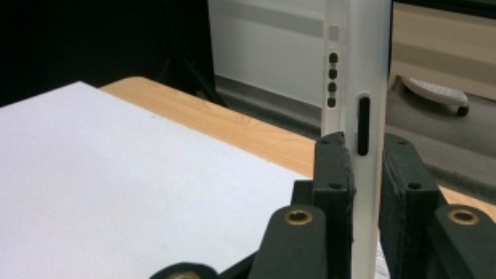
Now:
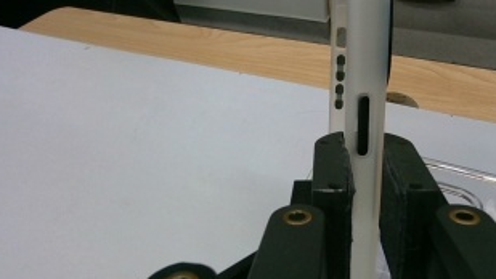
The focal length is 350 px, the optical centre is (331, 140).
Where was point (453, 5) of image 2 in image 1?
[461, 121]
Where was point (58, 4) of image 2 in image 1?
[120, 61]
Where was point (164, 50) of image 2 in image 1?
[210, 128]
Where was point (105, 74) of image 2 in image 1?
[163, 141]
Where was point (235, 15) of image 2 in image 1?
[265, 93]
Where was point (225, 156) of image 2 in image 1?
[246, 226]
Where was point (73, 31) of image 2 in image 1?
[141, 98]
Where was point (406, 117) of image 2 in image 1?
hidden
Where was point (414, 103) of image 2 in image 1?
hidden
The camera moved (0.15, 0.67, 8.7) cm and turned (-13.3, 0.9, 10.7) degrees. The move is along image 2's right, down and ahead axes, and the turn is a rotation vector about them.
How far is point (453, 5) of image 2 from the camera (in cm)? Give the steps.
Match in image 1: (461, 121)
Lens distortion: small
Without the rotation = (461, 121) rotated by (13.3, -0.9, -10.7) degrees = (447, 13)
Shift in y = 13 - 5 = 8 px, too small to triangulate
Depth by eye ≈ 160.8 cm
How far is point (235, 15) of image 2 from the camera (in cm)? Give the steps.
Match in image 1: (265, 93)
Lens distortion: small
Without the rotation = (265, 93) rotated by (13.3, -0.9, -10.7) degrees = (239, 21)
Shift in y = 21 - 15 = 6 px, too small to triangulate
Depth by eye ≈ 162.8 cm
